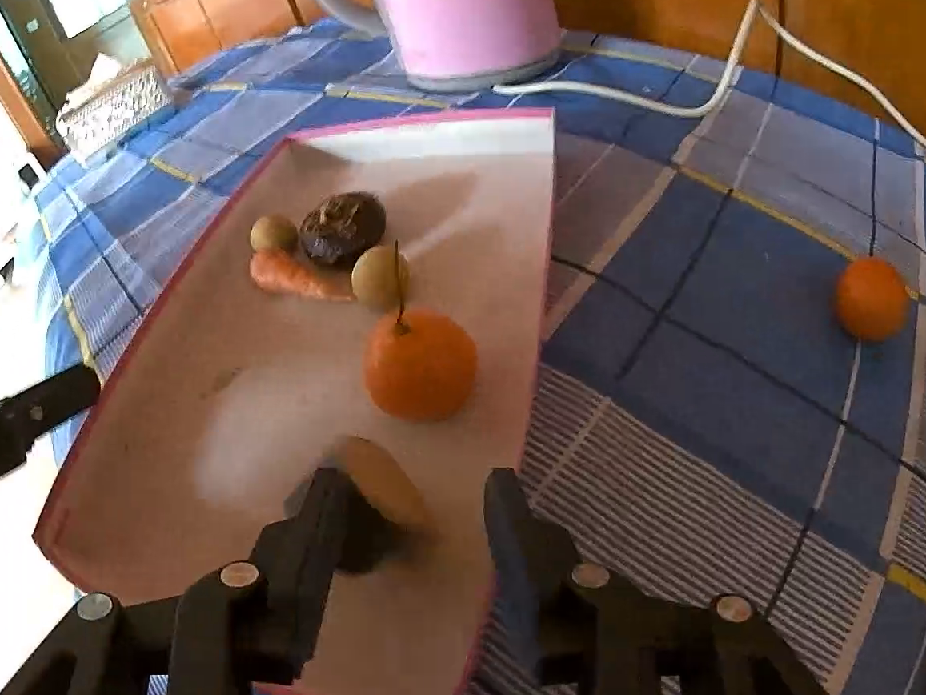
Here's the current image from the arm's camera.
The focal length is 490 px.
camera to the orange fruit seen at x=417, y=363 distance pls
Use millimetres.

157 mm

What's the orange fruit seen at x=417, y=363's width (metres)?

0.038 m

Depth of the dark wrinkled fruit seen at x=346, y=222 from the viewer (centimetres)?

23.2 cm

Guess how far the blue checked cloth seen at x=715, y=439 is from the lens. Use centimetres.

15.0 cm

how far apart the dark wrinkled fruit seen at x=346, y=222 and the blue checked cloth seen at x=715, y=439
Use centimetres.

18.7 cm

